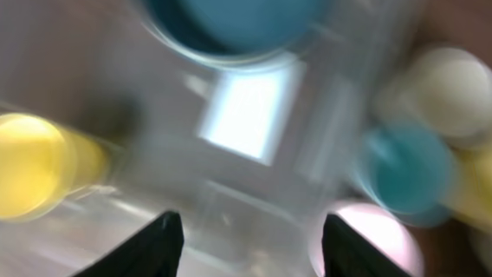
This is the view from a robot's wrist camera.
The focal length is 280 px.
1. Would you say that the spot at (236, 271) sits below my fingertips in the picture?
Yes.
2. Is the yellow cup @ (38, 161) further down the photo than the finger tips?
No.
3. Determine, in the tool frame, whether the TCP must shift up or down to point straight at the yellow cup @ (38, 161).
Down.
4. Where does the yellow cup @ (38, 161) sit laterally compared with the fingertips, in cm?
15.7 cm left.
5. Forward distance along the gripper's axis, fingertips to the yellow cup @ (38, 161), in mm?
106 mm.
